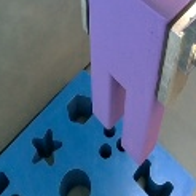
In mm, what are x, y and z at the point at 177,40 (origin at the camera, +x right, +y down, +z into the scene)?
(35, -19, 107)

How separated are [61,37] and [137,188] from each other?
0.247 metres

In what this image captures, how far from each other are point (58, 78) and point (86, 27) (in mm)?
309

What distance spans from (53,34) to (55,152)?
0.557 ft

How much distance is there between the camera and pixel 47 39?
44.6 cm

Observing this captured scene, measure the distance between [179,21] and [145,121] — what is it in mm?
56

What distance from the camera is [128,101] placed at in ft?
0.518

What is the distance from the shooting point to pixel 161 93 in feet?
0.434

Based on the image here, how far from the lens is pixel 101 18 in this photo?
0.144 metres

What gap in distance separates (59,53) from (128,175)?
0.215 metres

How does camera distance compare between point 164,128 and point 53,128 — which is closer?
point 53,128

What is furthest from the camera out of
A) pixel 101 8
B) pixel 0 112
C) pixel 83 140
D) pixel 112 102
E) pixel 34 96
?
pixel 34 96

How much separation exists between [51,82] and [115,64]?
32.0 centimetres

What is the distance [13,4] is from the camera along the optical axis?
41.2 centimetres

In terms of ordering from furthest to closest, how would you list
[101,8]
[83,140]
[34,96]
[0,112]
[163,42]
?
[34,96], [0,112], [83,140], [101,8], [163,42]

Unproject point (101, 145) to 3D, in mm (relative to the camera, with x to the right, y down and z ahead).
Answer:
(5, 52, 366)

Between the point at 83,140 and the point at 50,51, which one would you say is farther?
the point at 50,51

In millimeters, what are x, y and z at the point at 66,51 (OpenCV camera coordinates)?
(-58, -64, 469)

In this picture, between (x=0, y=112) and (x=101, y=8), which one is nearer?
(x=101, y=8)

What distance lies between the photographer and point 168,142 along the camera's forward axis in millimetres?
417

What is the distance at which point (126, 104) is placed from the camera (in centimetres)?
16.1

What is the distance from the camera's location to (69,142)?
36.9 cm

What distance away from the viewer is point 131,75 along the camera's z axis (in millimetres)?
144
